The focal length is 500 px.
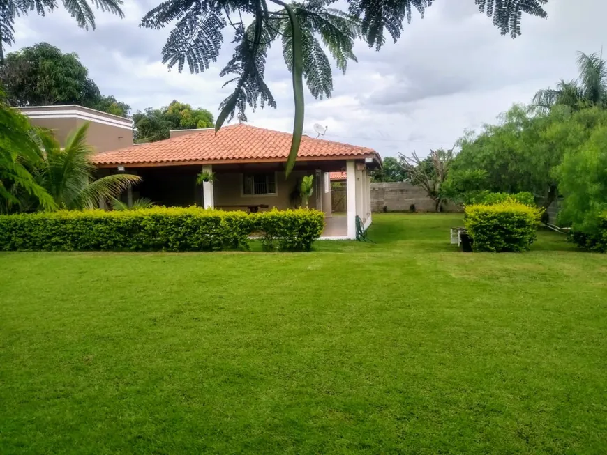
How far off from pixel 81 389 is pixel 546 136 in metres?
16.9

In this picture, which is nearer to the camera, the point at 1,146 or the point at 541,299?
the point at 1,146

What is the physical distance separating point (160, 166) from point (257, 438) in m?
14.5

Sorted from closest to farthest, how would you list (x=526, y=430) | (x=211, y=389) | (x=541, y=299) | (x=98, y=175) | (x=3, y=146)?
(x=3, y=146), (x=526, y=430), (x=211, y=389), (x=541, y=299), (x=98, y=175)

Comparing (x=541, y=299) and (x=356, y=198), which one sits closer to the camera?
(x=541, y=299)

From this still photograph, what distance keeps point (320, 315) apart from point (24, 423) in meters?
3.51

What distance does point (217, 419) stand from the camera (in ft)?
12.1

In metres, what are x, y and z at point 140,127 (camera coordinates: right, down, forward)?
(-11.88, -7.33, 36.19)

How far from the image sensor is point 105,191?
14.4m

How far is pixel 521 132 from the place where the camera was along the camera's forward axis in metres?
18.4

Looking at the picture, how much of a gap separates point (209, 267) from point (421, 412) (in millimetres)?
6380

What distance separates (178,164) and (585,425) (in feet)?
47.1

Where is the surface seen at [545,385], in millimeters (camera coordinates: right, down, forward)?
(2051, 1339, 4195)

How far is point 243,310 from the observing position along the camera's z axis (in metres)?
6.57

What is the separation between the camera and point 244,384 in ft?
14.1

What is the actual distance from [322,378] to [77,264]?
7.53 metres

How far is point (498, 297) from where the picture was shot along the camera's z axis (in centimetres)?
707

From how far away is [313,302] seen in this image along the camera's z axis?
6.91 metres

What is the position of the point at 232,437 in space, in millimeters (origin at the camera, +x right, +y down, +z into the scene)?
(-494, 1468, 3457)

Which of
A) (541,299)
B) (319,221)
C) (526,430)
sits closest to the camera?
(526,430)

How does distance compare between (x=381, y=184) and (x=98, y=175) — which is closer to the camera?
(x=98, y=175)

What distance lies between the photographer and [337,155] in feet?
48.4

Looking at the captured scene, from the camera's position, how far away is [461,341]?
5.28 m
